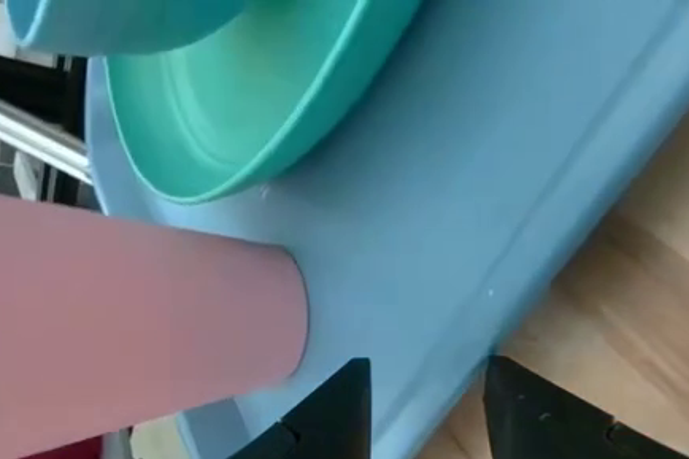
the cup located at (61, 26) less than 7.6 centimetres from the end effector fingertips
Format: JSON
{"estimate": false}

